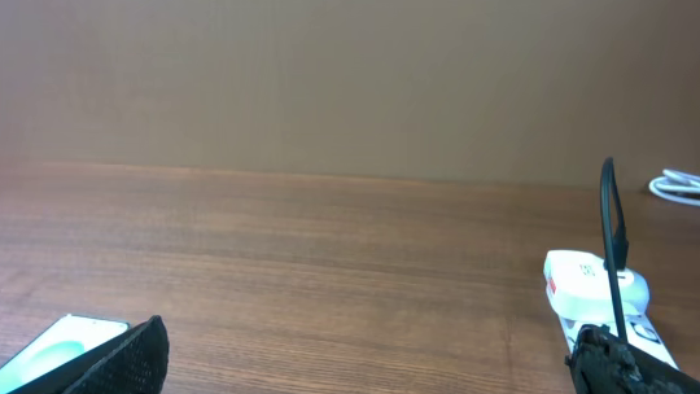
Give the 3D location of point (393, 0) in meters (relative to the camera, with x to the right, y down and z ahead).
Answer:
(0.057, -0.255, 0.537)

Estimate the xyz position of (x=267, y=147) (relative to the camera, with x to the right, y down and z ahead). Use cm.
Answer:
(-12.7, -7.8, 66.1)

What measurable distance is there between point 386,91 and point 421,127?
73 mm

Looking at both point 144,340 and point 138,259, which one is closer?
point 144,340

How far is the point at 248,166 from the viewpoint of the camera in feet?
2.238

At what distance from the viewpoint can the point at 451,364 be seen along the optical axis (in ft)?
1.056

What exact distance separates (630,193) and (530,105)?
0.197 meters

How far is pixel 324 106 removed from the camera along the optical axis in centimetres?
61.7

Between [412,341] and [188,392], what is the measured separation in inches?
6.79

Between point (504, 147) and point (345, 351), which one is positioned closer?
point (345, 351)

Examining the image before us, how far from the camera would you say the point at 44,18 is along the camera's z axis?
63.1cm

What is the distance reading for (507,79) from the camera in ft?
1.823

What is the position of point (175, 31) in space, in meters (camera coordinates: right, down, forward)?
(-0.248, -0.236, 0.605)

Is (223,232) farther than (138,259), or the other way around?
(223,232)

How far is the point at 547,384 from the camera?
301mm

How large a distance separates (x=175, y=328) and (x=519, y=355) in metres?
0.286

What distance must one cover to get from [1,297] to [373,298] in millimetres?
352

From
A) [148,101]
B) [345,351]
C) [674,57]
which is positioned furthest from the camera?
[148,101]

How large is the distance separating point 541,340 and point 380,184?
0.335 m

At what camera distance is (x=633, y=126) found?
0.554m

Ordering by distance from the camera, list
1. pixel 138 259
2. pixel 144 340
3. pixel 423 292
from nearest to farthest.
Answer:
pixel 144 340
pixel 423 292
pixel 138 259

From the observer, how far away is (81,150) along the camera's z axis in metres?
0.724

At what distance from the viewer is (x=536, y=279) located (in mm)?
412
